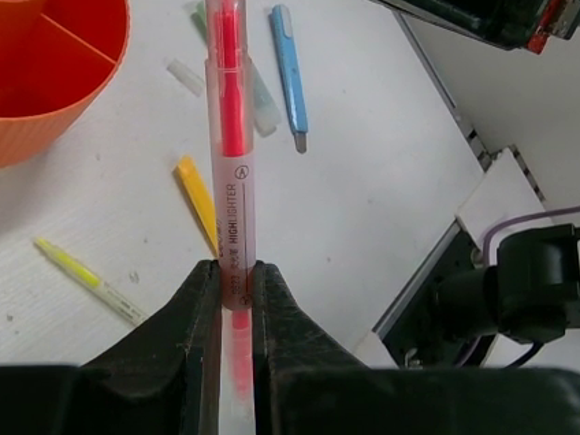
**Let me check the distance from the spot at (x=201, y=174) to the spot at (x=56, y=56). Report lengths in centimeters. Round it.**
The spot at (x=201, y=174) and the spot at (x=56, y=56) are 15 centimeters apart.

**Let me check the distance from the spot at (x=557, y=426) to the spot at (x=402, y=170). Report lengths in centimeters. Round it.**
The spot at (x=557, y=426) and the spot at (x=402, y=170) are 55 centimeters apart.

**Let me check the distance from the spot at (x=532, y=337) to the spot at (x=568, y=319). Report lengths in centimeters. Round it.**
The spot at (x=532, y=337) and the spot at (x=568, y=319) are 3 centimeters apart.

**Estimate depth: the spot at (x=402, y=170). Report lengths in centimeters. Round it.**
The depth of the spot at (x=402, y=170) is 57 centimeters.

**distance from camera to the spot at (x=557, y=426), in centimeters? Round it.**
From where the picture was taken, the spot at (x=557, y=426) is about 3 centimeters away.

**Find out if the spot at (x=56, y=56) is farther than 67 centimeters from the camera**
No

